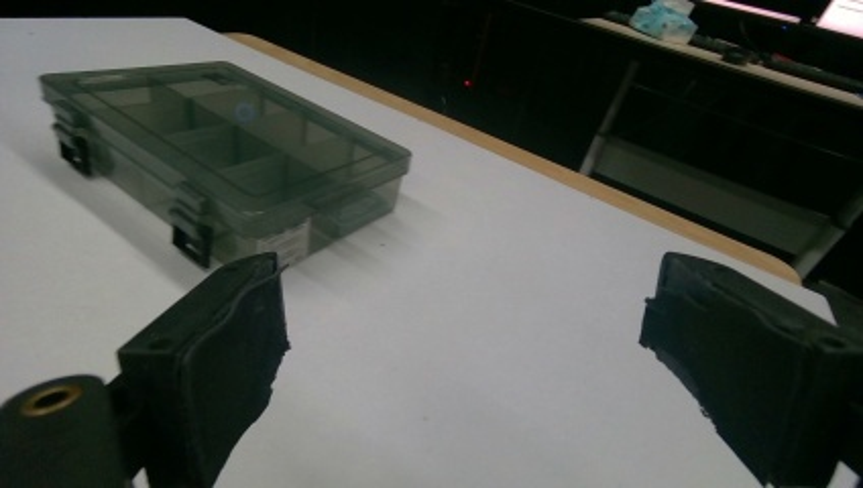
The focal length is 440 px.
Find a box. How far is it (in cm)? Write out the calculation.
Pixel: (220, 129)
Edge pixels: (41, 78), (354, 231)
Size in pixels = sqrt((354 - 41)**2 + (231 - 78)**2) = 348 px
Actual size ~ 21.2 cm
Distance from the camera = focal length * actual size / size in pixels = 440 * 21.2 / 348 = 26.8 cm
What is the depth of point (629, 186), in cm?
168.4
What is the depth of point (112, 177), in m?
0.270
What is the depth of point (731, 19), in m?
1.285
